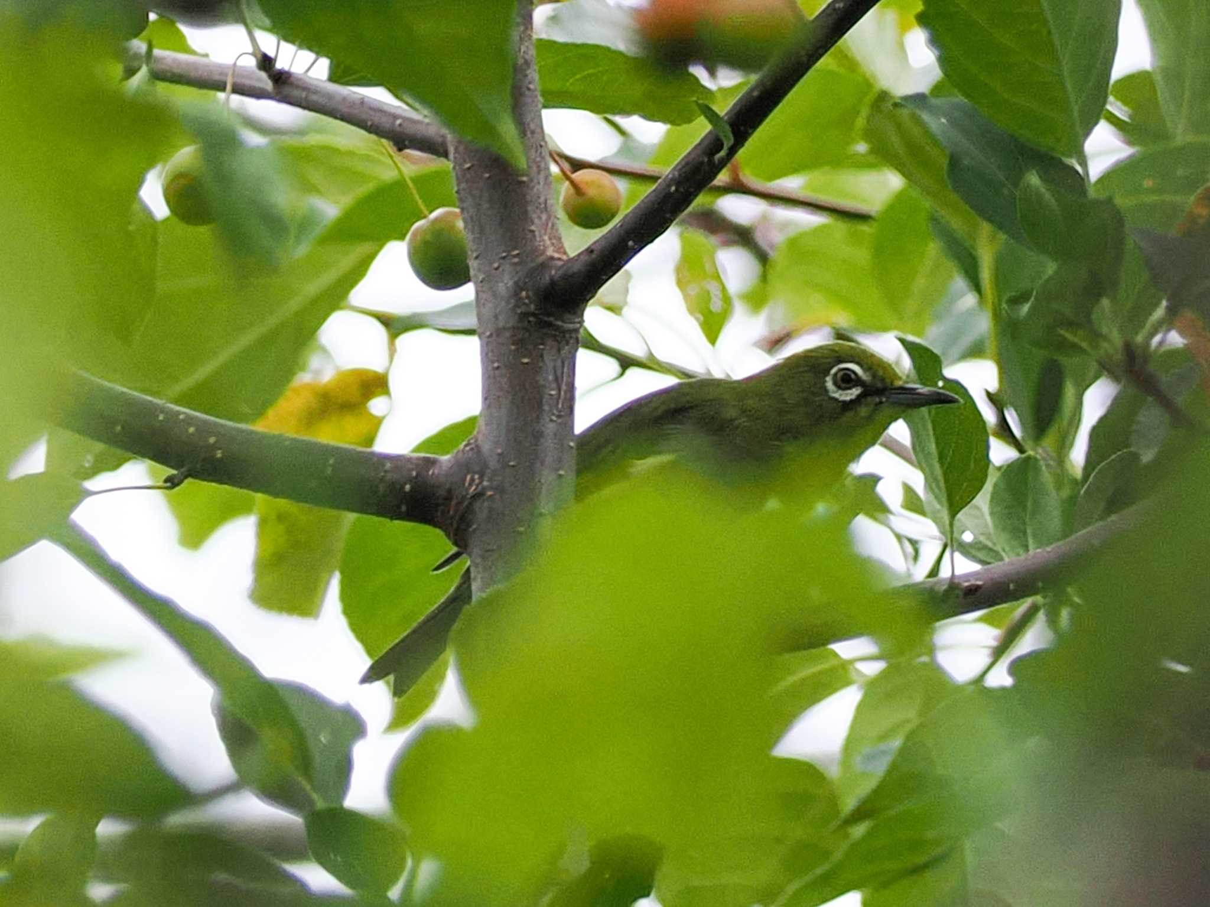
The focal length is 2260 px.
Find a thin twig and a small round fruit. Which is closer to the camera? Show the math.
Thin twig: pixel (732, 187), depth ≈ 48.4 cm
Small round fruit: pixel (439, 249), depth ≈ 42.9 cm
Comparison: 42.9 < 48.4
Answer: small round fruit
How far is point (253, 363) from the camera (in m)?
0.443
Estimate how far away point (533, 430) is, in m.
0.363
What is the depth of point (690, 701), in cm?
19.1
